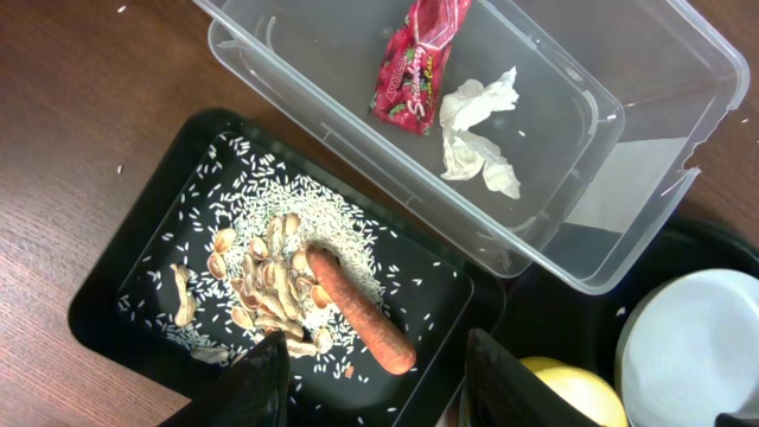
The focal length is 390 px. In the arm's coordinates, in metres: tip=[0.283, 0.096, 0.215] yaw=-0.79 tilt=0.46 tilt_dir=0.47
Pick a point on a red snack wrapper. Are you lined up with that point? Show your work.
Red snack wrapper: at (409, 81)
Spot straight below the gripper: (338, 251)
Gap right in the image ≈ 0.054 m
Gap up in the image ≈ 0.134 m
Image right, in the arm's axes = (cos(yaw), sin(yaw)) = (cos(-0.79), sin(-0.79)) = (0.704, -0.710)
Image up, in the arm's axes = (-sin(yaw), cos(yaw)) = (0.710, 0.704)
Move = gap right · image right + gap up · image up = 0.054 · (0.704, -0.710) + 0.134 · (0.710, 0.704) = (0.133, 0.056) m
Target = tip + move = (0.283, 0.096) + (0.133, 0.056) = (0.416, 0.152) m
Distance to move = √(0.133² + 0.056²) = 0.144 m
Lined up (within 0.02 m)? 0.144 ≥ 0.02, so no
